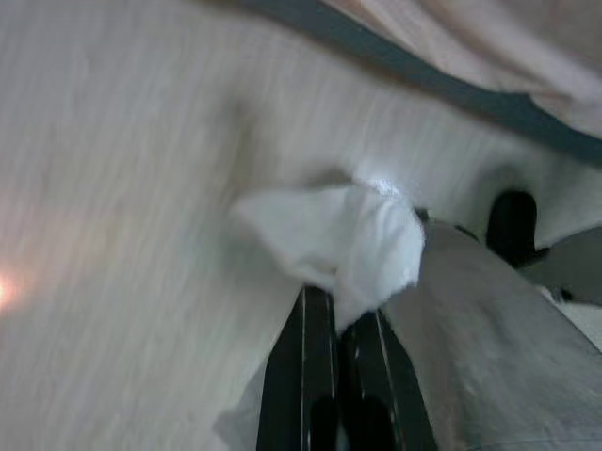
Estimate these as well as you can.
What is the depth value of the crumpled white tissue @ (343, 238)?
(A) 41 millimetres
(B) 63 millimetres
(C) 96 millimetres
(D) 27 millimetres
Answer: (C)
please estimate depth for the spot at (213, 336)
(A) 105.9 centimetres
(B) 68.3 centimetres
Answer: (B)
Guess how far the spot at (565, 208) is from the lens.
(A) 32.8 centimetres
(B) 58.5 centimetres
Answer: (B)
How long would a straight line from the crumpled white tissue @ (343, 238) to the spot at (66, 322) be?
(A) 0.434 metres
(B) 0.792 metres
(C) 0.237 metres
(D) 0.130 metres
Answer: (B)
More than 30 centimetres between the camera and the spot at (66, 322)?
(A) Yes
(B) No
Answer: (A)
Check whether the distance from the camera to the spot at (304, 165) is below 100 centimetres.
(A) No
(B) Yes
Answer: (B)
